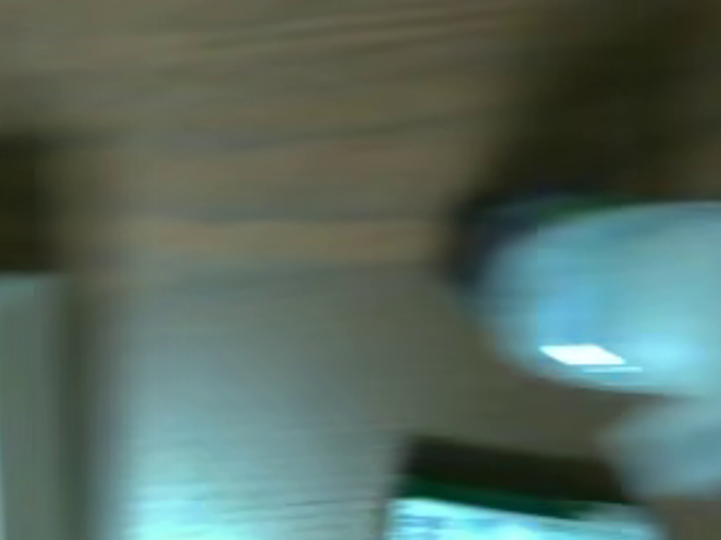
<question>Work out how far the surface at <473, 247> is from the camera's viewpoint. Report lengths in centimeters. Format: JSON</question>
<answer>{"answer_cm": 31.7}</answer>
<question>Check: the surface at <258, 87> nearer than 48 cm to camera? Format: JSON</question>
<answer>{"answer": true}</answer>
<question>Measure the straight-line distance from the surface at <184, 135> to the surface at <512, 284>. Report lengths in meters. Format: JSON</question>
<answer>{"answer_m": 0.139}</answer>
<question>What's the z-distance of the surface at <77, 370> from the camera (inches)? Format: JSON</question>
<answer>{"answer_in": 12.1}</answer>
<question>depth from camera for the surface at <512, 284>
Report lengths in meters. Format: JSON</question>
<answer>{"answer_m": 0.221}</answer>
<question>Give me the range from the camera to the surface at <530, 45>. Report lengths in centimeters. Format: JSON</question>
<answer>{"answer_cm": 31.1}</answer>
